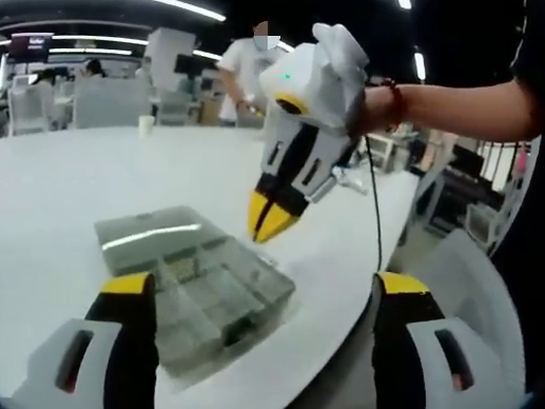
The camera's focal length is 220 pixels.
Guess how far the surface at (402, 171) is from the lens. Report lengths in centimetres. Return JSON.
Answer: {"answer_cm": 147.7}
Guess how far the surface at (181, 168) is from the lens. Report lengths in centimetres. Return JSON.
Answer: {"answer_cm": 59.1}
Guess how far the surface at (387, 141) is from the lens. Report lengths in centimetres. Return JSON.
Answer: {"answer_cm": 114.0}
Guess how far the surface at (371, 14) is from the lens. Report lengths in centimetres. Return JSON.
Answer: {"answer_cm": 229.4}
